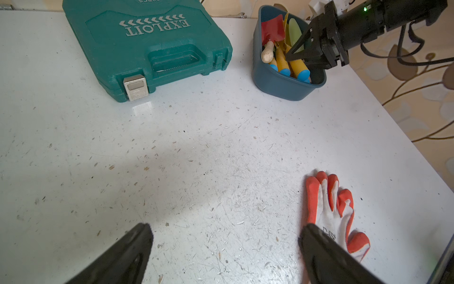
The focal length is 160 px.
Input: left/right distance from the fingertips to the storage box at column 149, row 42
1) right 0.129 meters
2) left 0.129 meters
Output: 2)
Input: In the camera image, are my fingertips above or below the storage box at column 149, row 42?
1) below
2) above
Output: 1)
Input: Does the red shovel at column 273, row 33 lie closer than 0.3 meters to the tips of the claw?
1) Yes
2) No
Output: 2)
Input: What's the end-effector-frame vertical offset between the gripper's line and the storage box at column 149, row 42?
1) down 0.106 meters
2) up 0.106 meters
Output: 2)
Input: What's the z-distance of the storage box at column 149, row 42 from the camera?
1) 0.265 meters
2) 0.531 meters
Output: 1)
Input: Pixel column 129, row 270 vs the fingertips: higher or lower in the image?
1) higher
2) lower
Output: 2)
